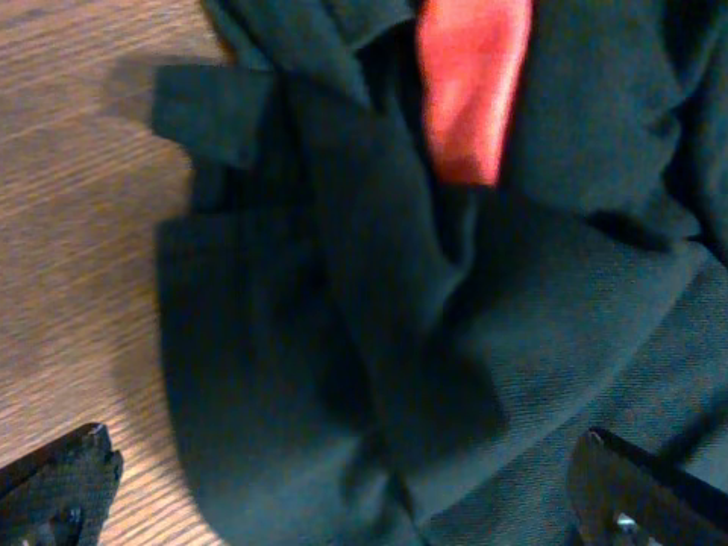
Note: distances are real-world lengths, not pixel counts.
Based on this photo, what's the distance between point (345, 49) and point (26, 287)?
9.2 centimeters.
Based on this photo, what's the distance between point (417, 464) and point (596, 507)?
3.5 centimeters.
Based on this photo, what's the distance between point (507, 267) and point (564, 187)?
2.6 centimeters.
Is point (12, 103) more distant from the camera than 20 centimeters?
No.
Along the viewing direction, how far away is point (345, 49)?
11.2 centimeters.
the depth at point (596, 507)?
8.8 centimeters.
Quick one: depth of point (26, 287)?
11.1 centimeters.
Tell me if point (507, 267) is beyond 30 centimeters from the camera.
No.
